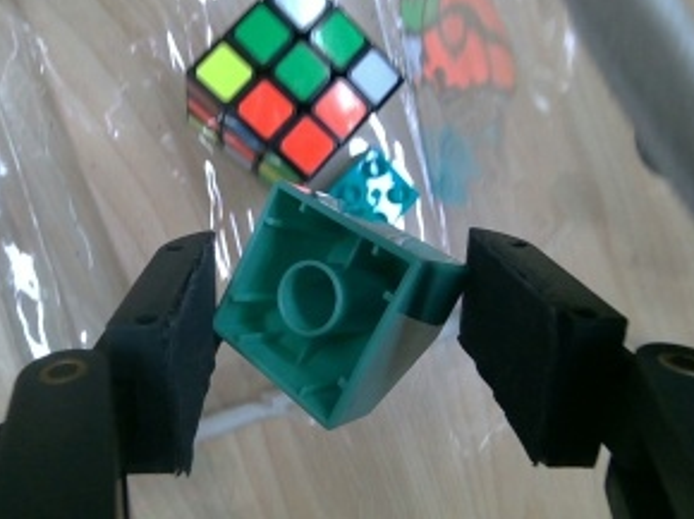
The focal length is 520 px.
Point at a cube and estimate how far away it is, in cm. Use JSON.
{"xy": [293, 77], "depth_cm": 17.8}
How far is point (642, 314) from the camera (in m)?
0.287
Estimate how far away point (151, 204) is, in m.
0.223
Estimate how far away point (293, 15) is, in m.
0.178
